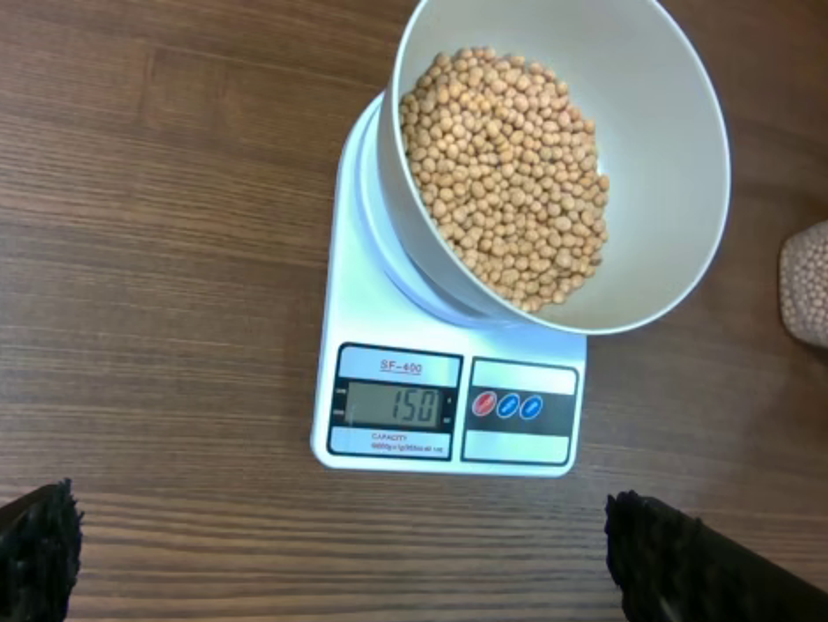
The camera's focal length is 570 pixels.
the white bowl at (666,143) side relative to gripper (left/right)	right
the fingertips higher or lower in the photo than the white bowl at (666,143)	lower
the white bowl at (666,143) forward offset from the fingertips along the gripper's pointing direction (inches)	8.7
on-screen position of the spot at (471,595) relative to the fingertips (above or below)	below
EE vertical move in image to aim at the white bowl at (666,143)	up
